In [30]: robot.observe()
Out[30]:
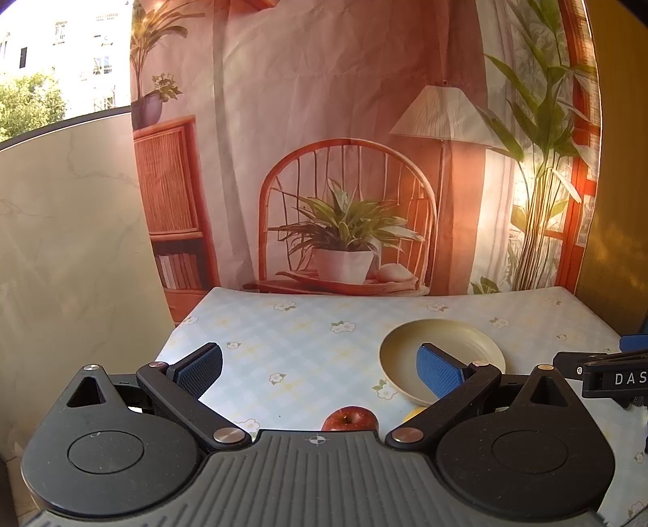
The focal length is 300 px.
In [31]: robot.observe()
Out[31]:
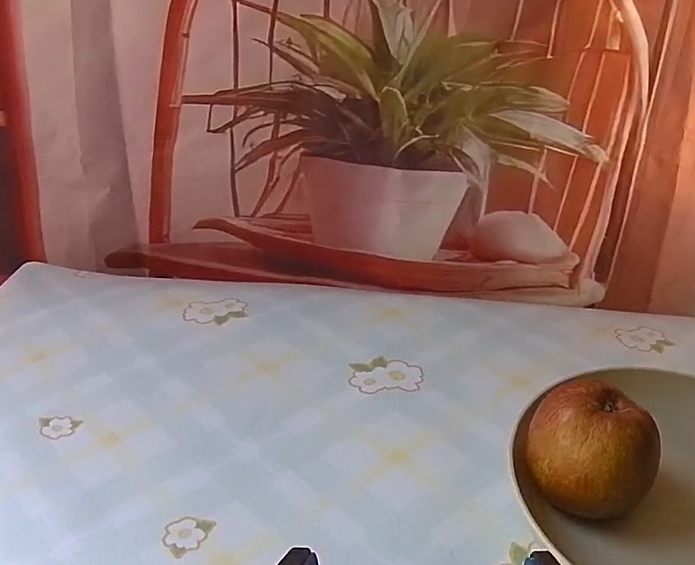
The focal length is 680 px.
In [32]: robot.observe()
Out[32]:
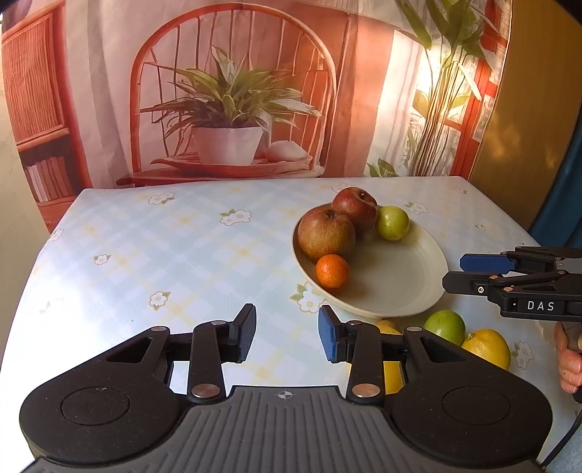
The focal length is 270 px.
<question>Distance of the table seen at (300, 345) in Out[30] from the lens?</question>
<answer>Maybe 49.0 centimeters.</answer>
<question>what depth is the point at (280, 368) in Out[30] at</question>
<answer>It's 44.0 centimeters away.</answer>
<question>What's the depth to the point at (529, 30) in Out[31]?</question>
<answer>It's about 50.5 centimeters away.</answer>
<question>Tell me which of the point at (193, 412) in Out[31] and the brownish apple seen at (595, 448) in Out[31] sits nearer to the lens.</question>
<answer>It looks like the brownish apple seen at (595, 448) in Out[31] is nearer.</answer>
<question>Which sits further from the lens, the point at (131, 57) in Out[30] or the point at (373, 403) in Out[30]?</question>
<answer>The point at (131, 57) in Out[30], I'd say.</answer>
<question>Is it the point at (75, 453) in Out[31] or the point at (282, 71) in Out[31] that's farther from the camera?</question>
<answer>The point at (282, 71) in Out[31] lies farther out.</answer>
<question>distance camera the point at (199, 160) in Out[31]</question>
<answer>I'd estimate 57.9 centimeters.</answer>
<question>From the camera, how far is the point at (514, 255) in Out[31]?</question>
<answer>It's roughly 59.3 centimeters from the lens.</answer>
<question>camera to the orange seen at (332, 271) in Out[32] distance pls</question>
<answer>The depth is 25.7 centimeters.</answer>
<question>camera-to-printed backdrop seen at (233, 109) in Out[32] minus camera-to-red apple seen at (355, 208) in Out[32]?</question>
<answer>By about 15.3 centimeters.</answer>
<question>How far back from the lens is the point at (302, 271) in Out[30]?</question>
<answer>I'd estimate 73.7 centimeters.</answer>
